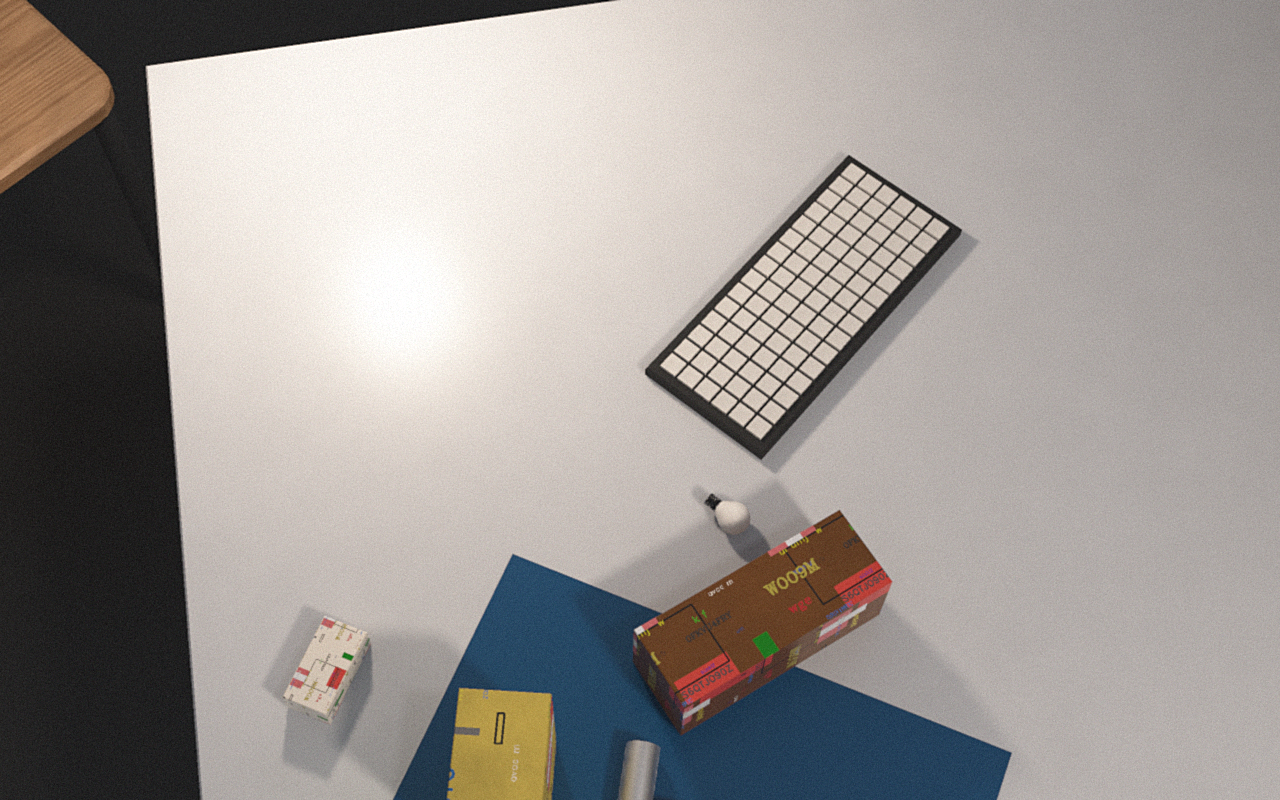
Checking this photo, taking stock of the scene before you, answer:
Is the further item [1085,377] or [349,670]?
[1085,377]

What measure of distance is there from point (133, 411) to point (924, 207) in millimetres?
1146

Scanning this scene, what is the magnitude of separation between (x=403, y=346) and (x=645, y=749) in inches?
16.92

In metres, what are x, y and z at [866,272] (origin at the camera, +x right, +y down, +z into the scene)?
(0.205, -0.115, 1.531)

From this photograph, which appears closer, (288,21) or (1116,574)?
(1116,574)

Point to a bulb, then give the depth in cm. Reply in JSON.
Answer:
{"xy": [729, 514], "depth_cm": 140.8}

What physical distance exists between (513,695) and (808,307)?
478 millimetres

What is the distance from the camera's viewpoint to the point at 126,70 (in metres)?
2.473

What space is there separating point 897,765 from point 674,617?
0.215m

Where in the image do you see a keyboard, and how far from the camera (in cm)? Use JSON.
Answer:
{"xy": [803, 306], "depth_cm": 151.3}

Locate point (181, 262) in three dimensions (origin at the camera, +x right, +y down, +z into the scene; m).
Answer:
(-0.418, -0.125, 1.544)

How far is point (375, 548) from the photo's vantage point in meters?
1.418

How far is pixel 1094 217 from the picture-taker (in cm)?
158.3

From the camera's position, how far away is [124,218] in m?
2.355

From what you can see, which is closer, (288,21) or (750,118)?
(750,118)

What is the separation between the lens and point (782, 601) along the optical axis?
1320 mm

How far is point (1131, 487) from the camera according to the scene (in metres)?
1.455

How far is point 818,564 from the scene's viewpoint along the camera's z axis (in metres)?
1.335

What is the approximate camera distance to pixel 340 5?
8.317ft
